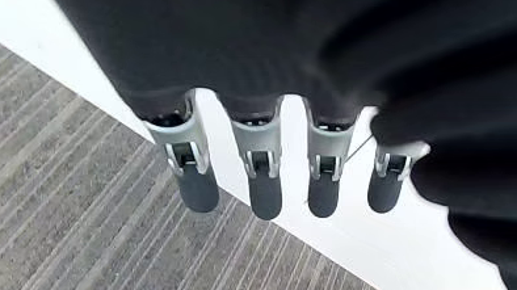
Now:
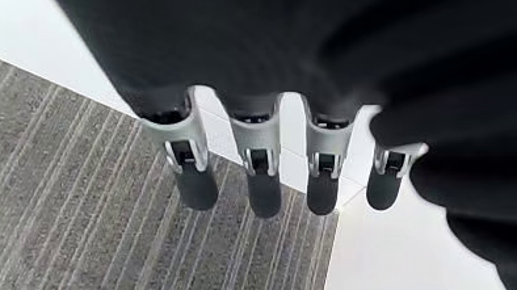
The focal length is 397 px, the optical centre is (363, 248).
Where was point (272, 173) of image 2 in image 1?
on the gripper
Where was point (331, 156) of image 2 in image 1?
on the gripper
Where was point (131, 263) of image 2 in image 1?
out of view
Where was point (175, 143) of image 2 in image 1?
on the gripper
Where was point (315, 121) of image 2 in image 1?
on the gripper
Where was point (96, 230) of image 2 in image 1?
out of view
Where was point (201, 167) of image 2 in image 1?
on the gripper
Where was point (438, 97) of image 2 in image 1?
on the gripper
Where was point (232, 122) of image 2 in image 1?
on the gripper
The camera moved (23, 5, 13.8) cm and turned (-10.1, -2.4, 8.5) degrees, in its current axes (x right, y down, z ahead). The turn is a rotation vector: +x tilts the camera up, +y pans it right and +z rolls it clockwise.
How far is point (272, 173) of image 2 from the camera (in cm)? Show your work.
Same point in image 1: it moves with the camera, so can't triangulate
Depth by eye ≈ 16.6 cm
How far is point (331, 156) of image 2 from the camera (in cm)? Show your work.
Same point in image 1: it moves with the camera, so can't triangulate
Depth by eye ≈ 15.9 cm
